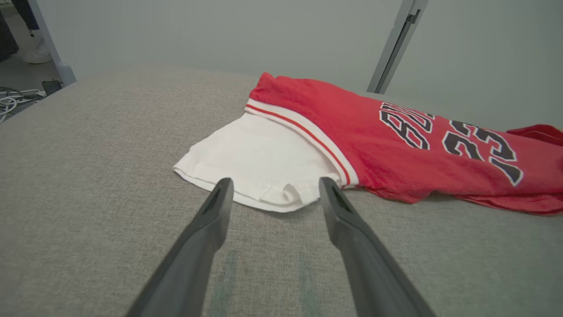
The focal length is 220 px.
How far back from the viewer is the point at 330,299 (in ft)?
0.424

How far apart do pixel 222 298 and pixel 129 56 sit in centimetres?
69.3

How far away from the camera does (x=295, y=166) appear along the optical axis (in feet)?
0.617

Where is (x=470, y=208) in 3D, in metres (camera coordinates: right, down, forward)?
(0.176, 0.052, 0.193)

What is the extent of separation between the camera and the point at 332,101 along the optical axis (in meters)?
0.229

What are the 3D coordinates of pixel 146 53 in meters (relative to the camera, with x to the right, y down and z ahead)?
(-0.364, -0.270, 0.581)

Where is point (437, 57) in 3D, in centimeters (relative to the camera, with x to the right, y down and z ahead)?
(44.8, -26.7, 59.6)

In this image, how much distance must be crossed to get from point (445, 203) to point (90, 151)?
32.1cm

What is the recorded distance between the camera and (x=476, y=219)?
18.5 cm

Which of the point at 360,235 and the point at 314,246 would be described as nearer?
the point at 360,235

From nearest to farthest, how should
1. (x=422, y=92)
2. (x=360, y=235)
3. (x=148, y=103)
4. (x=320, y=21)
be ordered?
(x=360, y=235)
(x=148, y=103)
(x=320, y=21)
(x=422, y=92)

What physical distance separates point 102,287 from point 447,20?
2.610ft

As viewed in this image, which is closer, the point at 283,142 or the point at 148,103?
the point at 283,142

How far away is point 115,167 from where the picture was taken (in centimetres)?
17.7

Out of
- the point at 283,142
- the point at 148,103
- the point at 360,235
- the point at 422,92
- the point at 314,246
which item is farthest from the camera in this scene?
the point at 422,92

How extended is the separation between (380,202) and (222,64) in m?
0.569

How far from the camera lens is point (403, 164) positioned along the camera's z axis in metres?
0.188

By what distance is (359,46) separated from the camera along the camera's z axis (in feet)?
1.900

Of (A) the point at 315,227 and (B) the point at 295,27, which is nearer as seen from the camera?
(A) the point at 315,227

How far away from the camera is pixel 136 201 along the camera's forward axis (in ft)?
0.516

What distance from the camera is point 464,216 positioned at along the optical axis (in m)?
0.185

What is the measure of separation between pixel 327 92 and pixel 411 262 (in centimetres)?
17.3

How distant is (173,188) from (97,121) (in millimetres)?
136
